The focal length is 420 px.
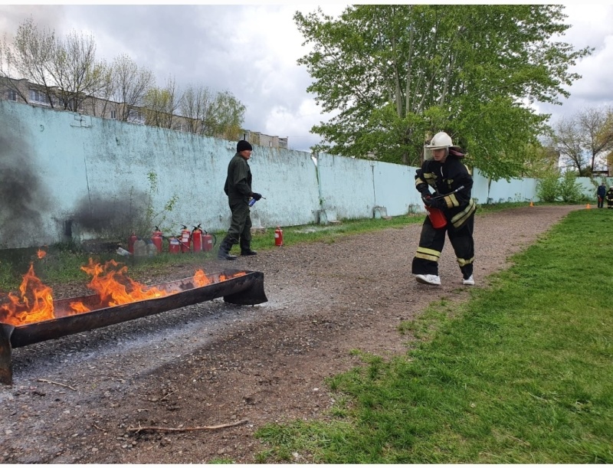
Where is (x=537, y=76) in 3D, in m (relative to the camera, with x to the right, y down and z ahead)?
(10.86, -7.42, 19.62)

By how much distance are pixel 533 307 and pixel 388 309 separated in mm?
1598

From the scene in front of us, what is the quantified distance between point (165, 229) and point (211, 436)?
7098 millimetres

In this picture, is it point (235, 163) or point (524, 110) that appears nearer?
point (235, 163)

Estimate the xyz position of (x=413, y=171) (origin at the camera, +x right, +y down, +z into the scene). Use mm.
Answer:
(5243, -3082, 20469)

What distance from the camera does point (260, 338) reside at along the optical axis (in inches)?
148

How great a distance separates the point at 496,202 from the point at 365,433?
32655mm

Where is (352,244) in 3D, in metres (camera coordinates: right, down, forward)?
(1.11, 0.26, 10.00)

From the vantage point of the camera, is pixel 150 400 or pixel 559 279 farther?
pixel 559 279

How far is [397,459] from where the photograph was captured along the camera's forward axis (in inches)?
82.2

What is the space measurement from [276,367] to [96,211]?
5885 millimetres

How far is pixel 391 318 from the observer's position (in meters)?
4.46

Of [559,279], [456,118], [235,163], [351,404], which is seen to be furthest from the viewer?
[456,118]

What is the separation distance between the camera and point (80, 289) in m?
5.29

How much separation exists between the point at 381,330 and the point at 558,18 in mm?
24427

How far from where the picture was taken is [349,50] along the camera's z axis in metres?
22.4

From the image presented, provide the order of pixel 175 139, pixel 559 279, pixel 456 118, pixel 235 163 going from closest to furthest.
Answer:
1. pixel 559 279
2. pixel 235 163
3. pixel 175 139
4. pixel 456 118

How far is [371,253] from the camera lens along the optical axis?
8711mm

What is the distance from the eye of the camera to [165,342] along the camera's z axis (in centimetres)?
361

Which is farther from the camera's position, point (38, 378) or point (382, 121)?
point (382, 121)

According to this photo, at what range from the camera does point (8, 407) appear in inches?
98.3

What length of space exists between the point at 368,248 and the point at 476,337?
5.72 m

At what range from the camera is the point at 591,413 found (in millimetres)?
2473
